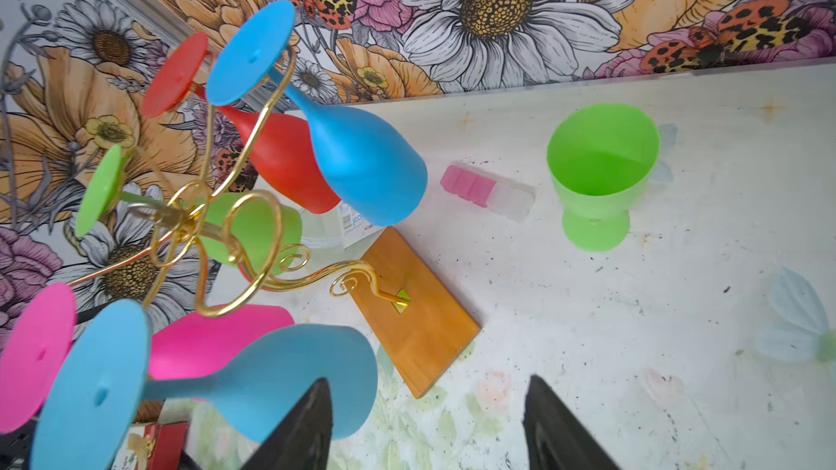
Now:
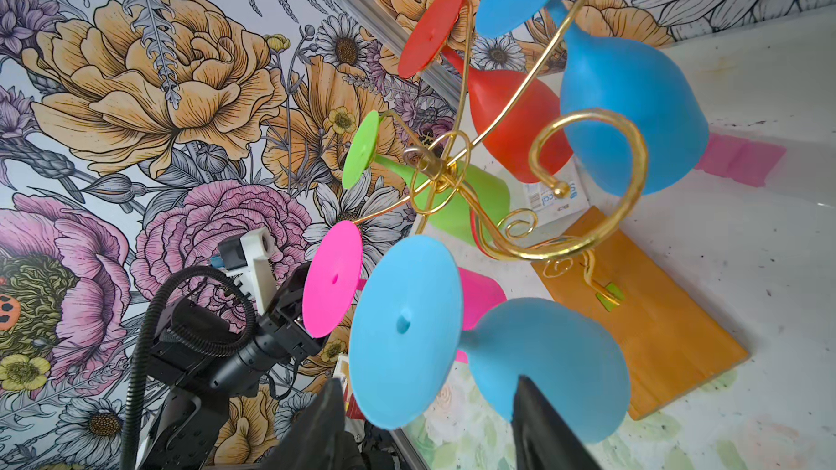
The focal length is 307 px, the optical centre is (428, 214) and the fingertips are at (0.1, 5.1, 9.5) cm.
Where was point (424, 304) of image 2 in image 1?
[119, 374]
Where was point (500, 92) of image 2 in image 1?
[272, 135]
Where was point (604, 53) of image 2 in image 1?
[335, 121]
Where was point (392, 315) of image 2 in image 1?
[89, 389]
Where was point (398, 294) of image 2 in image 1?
[95, 368]
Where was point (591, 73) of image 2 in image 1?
[326, 136]
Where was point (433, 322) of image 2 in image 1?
[125, 391]
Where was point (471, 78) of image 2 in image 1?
[238, 120]
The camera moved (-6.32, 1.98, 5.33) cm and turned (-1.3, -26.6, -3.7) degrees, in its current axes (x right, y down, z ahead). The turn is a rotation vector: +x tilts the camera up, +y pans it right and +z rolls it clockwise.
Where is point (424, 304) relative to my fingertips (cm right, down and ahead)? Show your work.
In image 1: (119, 374)
Lens distortion: small
Without the rotation = (119, 374) rotated by (1.3, 26.6, 3.7) degrees = (320, 314)
Disparity in x = 320 - 424 = -104 px
Pixels from centre = 320 - 428 = -108 px
Depth = (focal length * move right - pixels from centre * move ahead) / disparity = (307 * (-6.32) - (-108) * 5.33) / (-104) = (-1940.24 - (-575.64)) / (-104) = -1364.6 / (-104) = 13.1 cm
Right of the camera ~ -0.2 cm
Down from the camera ~ 3.6 cm
From the fingertips = (right, down, depth) - fingertips = (-0.2, 3.6, 13.1) - (0.1, 5.1, 9.5) = (-0.3, -1.5, 3.6) cm
If I closed now, would that point be between the fingertips? no
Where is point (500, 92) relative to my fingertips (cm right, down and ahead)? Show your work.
In image 1: (272, 135)
Lens distortion: small
Without the rotation = (272, 135) rotated by (1.3, 26.6, 3.7) degrees = (431, 132)
Disparity in x = 431 - 500 = -69 px
Pixels from centre = 431 - 428 = 3 px
Depth = (focal length * move right - pixels from centre * move ahead) / disparity = (307 * (-6.32) - 3 * 5.33) / (-69) = (-1940.24 - 15.99) / (-69) = -1956.23 / (-69) = 28.4 cm
Right of the camera ~ 6.6 cm
Down from the camera ~ -10.6 cm
From the fingertips = (right, down, depth) - fingertips = (6.6, -10.6, 28.4) - (0.1, 5.1, 9.5) = (6.5, -15.7, 18.9) cm
If I closed now, would that point be between the fingertips? no
